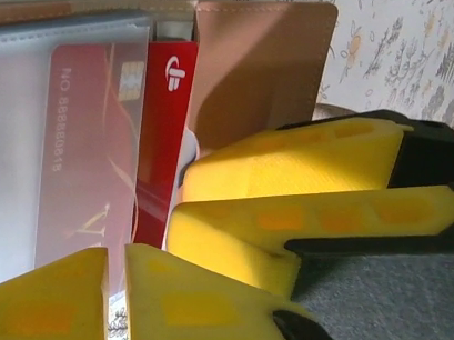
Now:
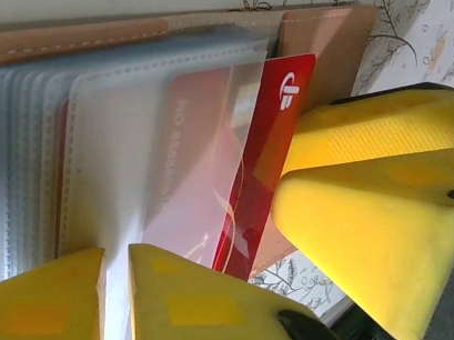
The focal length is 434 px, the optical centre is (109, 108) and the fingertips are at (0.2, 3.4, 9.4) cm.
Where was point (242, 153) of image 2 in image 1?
[139, 130]
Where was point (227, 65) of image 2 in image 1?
[108, 41]
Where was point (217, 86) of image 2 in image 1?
[98, 59]
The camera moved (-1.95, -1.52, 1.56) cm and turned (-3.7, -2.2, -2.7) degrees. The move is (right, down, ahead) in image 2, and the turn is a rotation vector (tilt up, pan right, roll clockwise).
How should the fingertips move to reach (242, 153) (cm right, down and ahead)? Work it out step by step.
In image 1: (139, 130)
Lens distortion: small
With the camera's turn undone = (139, 130) rotated by (3.7, 2.2, 2.7) degrees = (155, 104)
Shift in x = 155 - 242 = -87 px
Pixels from centre = 155 - 109 = 46 px
Depth = (focal length * move right - pixels from centre * move ahead) / shift = (434 * (-1.95) - 46 * 1.56) / (-87) = (-846.3 - 71.76) / (-87) = -918.06 / (-87) = 10.6 cm
Right of the camera = (x - centre x) * depth / focal length = (242 - 109) * 10.6 / 434 = 3.2 cm
Down from the camera = (y - centre y) * depth / focal length = (153 - 108) * 10.6 / 434 = 1.1 cm
Offset = (right, down, depth) - fingertips = (3.2, 1.1, 10.6) - (0.2, 3.4, 9.4) = (3.0, -2.3, 1.2) cm
Would closing now pinch that exact spot? no
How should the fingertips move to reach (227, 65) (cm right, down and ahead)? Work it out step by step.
In image 1: (108, 41)
Lens distortion: small
With the camera's turn undone = (108, 41) rotated by (3.7, 2.2, 2.7) degrees = (129, 12)
Shift in x = 129 - 227 = -98 px
Pixels from centre = 129 - 109 = 20 px
Depth = (focal length * move right - pixels from centre * move ahead) / shift = (434 * (-1.95) - 20 * 1.56) / (-98) = (-846.3 - 31.2) / (-98) = -877.5 / (-98) = 9.0 cm
Right of the camera = (x - centre x) * depth / focal length = (227 - 109) * 9.0 / 434 = 2.4 cm
Down from the camera = (y - centre y) * depth / focal length = (65 - 108) * 9.0 / 434 = -0.9 cm
Offset = (right, down, depth) - fingertips = (2.4, -0.9, 9.0) - (0.2, 3.4, 9.4) = (2.2, -4.3, -0.4) cm
Would closing now pinch that exact spot? no
